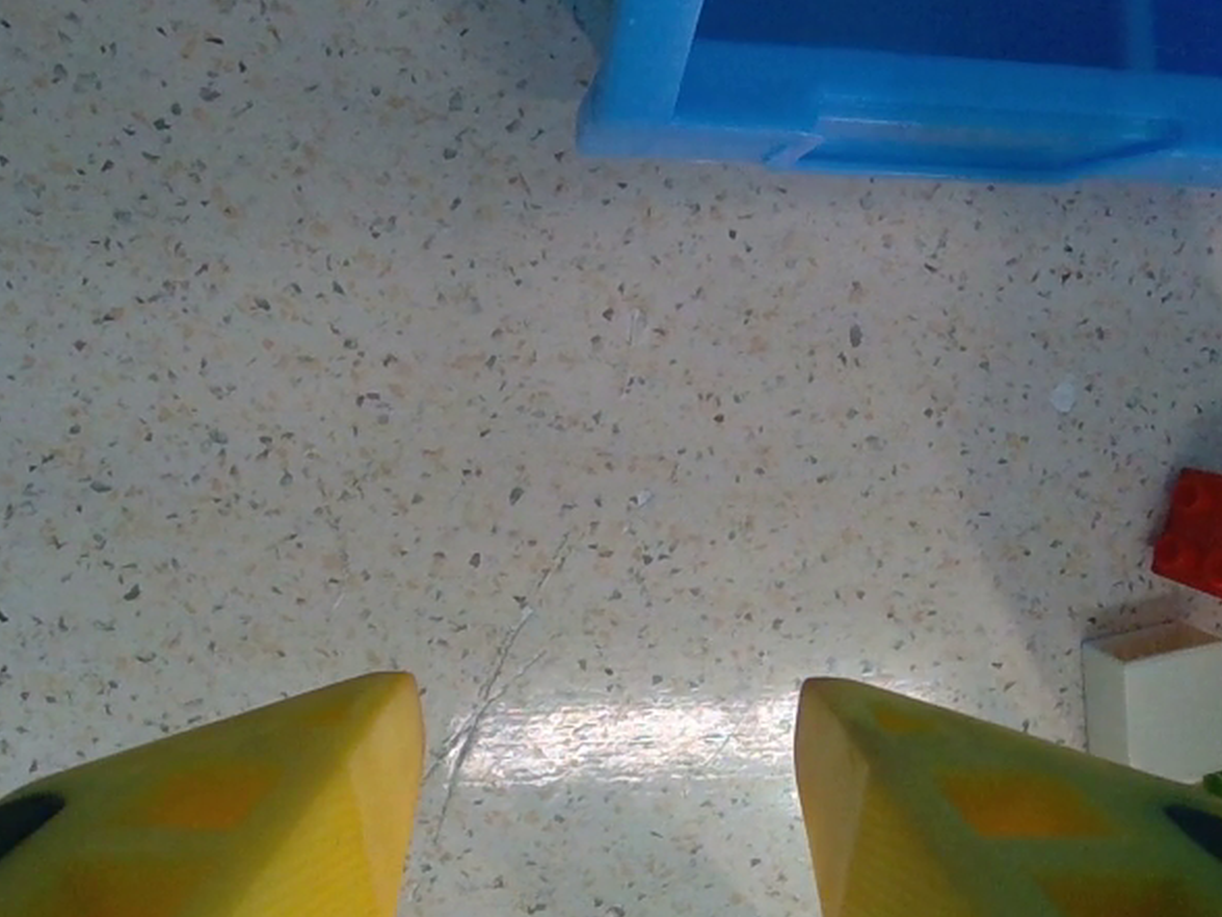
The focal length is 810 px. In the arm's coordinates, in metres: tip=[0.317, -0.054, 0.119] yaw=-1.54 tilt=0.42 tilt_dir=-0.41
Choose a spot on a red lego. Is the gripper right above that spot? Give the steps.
Red lego: at (1208, 549)
Going straight down, the gripper lands at: (526, 522)
Offset right in the picture ≈ 0.179 m
Offset up in the picture ≈ -0.011 m
Picture right, in the arm's axes = (cos(yaw), sin(yaw)) = (cos(-1.54), sin(-1.54)) = (0.031, -1.000)
Picture up, in the arm's axes = (-sin(yaw), cos(yaw)) = (1.000, 0.031)
Move = offset right × picture right + offset up × picture up = 0.179 × (0.031, -1.000) + (-0.011) × (1.000, 0.031) = (-0.005, -0.179) m
Target = tip + move = (0.317, -0.054) + (-0.005, -0.179) = (0.312, -0.233) m
Distance to move = √((-0.005)² + (-0.179)²) = 0.179 m
Lined up (within 0.02 m)? 0.179 ≥ 0.02, so no
